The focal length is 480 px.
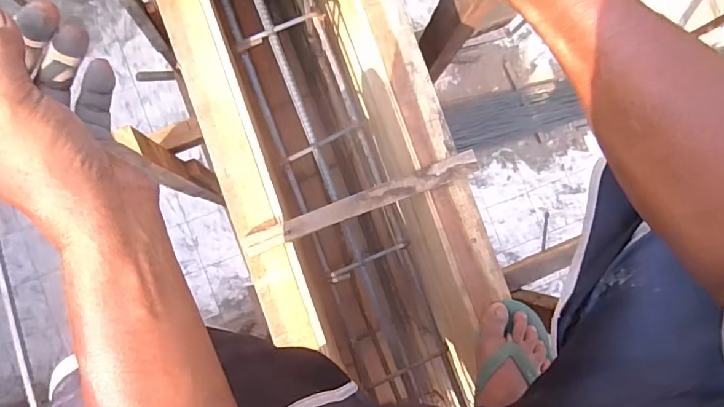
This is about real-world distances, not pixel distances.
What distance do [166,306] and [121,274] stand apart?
0.033 meters

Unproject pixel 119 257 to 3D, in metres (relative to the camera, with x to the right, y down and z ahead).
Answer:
(-0.128, 0.029, 0.255)

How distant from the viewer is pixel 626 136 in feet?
0.930

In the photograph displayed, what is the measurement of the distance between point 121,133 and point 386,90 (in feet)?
1.482

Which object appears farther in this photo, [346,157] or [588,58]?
[346,157]

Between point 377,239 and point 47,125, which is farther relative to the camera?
point 377,239

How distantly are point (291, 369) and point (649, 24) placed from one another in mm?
351

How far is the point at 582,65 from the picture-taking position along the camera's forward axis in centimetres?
28.3

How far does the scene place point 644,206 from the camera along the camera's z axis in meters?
0.298

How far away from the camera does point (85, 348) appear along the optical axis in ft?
0.846

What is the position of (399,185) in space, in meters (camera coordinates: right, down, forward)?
(0.052, -0.025, 0.672)

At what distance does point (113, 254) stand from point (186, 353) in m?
0.073

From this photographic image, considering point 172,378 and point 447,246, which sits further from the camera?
point 447,246

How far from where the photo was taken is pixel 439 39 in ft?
3.056

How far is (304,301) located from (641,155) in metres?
0.492

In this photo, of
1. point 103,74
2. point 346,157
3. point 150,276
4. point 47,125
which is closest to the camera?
point 47,125

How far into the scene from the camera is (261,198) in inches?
27.00

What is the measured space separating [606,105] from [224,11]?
601mm

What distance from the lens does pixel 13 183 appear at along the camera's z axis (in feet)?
0.783

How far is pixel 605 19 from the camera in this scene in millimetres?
267

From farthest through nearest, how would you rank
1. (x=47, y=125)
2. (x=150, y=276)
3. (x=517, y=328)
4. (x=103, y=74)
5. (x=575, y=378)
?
(x=517, y=328), (x=575, y=378), (x=103, y=74), (x=150, y=276), (x=47, y=125)

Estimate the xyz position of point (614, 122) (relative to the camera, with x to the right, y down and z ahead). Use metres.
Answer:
(0.149, -0.048, 0.285)

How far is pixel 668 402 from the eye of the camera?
0.377m
